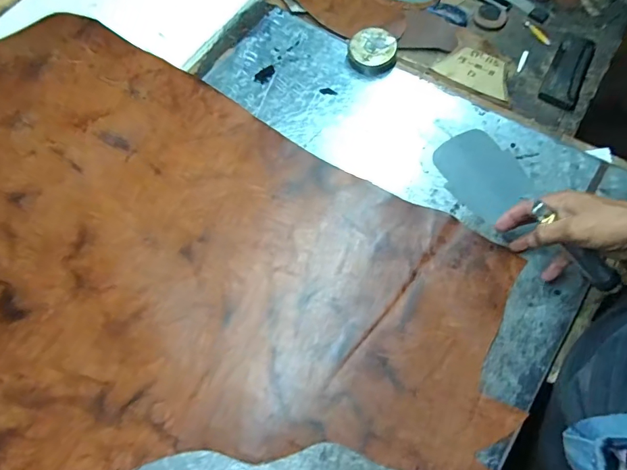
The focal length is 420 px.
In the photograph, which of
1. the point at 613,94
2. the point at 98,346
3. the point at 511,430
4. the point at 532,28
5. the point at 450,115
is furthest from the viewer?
the point at 613,94

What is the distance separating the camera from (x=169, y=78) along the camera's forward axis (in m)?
0.660

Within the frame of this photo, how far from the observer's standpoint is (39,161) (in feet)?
2.036

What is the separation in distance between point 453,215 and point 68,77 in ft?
2.038

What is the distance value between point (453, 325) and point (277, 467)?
0.843 ft

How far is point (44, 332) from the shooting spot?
1.803ft

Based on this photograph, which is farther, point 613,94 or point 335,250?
point 613,94

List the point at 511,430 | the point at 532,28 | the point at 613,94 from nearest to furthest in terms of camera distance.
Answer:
1. the point at 511,430
2. the point at 532,28
3. the point at 613,94

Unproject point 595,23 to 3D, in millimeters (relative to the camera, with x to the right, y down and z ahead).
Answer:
(503, -378, 718)

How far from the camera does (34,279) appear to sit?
573 mm

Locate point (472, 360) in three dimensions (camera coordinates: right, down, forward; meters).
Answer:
(0.188, 0.147, 0.501)

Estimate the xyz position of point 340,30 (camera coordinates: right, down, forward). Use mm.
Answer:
(46, -349, 699)

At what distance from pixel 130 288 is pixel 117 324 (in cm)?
4.6

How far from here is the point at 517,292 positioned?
0.520 m

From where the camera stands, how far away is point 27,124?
639mm

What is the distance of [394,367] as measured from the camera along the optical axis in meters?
0.506

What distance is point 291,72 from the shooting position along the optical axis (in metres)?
0.676

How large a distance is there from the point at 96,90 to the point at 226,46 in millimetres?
216

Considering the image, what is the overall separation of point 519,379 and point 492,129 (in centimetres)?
33.9

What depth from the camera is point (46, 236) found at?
1.935ft

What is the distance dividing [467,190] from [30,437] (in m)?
0.613

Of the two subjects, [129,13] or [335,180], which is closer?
[335,180]

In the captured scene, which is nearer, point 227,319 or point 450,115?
point 227,319
